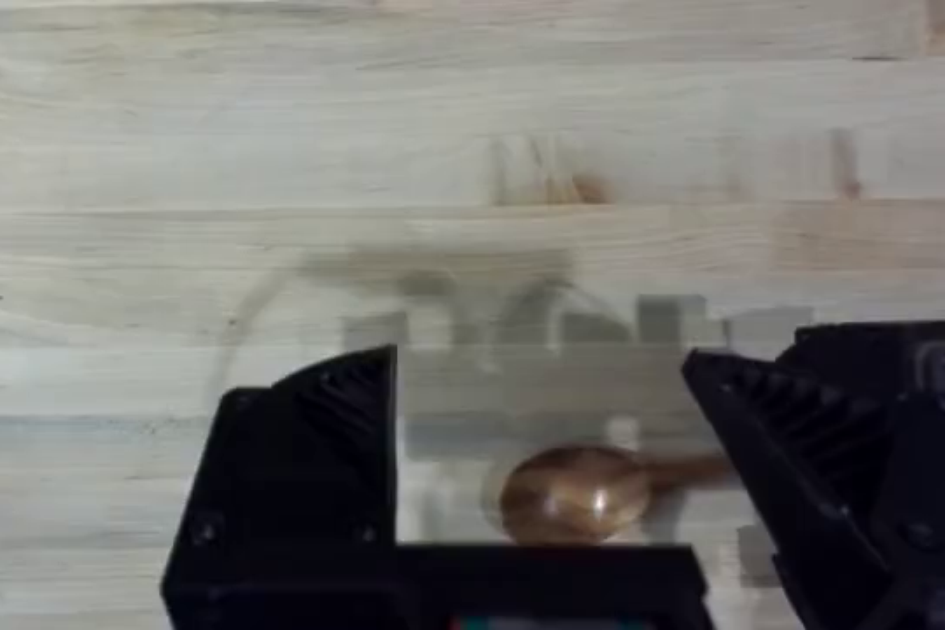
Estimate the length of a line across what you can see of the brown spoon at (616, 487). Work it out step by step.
Physical size ≈ 5.2 cm
Endpoints: (616, 448), (616, 532)
Apparent size = 532 - 448 = 84 px
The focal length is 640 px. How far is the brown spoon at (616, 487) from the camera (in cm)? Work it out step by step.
Distance = focal length × physical size / apparent size = 640 × 5.2 / 84 = 39.6 cm
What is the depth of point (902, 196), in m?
0.42
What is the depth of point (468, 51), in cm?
42.3
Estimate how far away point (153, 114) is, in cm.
43.1
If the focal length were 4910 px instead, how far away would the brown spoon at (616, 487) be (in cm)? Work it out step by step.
Distance = focal length × physical size / apparent size = 4910 × 5.2 / 84 = 304.0 cm
